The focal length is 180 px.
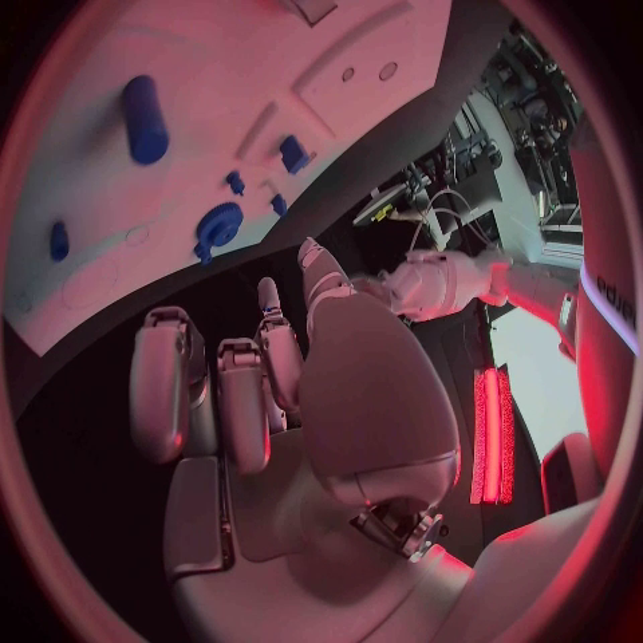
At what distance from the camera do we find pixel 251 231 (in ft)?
0.932

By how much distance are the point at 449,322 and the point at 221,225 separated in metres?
2.792

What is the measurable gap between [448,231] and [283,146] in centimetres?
144.9

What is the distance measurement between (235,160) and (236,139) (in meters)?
0.021

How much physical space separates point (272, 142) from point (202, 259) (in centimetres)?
14.8

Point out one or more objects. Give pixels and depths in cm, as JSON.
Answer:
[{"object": "gear", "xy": [220, 225], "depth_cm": 17.9}]

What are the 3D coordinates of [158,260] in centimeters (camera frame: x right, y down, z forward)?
(-18.1, -5.6, 15.6)

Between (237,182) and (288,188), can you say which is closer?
(237,182)

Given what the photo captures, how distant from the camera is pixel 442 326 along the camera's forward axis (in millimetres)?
2206

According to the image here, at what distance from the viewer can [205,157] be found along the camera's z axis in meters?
0.102

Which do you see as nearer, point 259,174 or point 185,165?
point 185,165

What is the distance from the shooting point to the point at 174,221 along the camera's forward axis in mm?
133

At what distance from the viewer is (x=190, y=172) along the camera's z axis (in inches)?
4.06

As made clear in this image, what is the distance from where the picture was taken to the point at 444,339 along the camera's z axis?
2071 mm

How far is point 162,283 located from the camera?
8.00 inches

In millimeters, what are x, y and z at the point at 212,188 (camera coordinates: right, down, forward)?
(-99, -103, 138)

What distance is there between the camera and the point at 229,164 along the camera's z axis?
5.02 inches

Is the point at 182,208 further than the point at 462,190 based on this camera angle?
No
